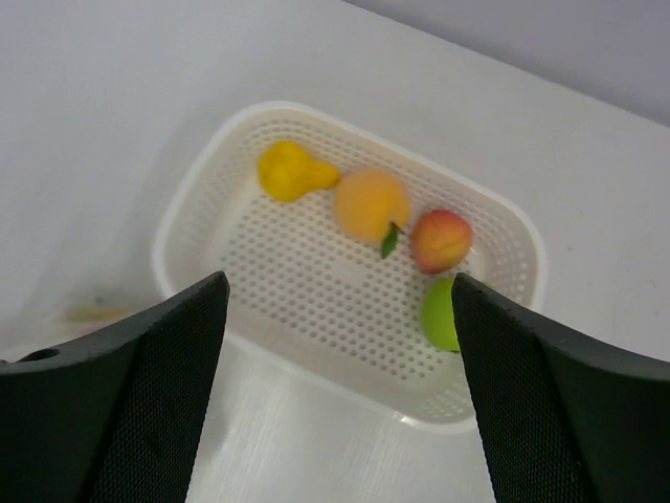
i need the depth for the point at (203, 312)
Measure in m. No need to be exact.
About 0.13 m.

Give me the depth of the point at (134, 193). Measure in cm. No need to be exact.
Approximately 48 cm.

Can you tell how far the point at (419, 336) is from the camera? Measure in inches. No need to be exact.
Around 18 in.

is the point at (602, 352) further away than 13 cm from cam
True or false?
false

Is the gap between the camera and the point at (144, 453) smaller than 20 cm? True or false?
true

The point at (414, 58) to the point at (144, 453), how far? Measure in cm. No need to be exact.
~58 cm

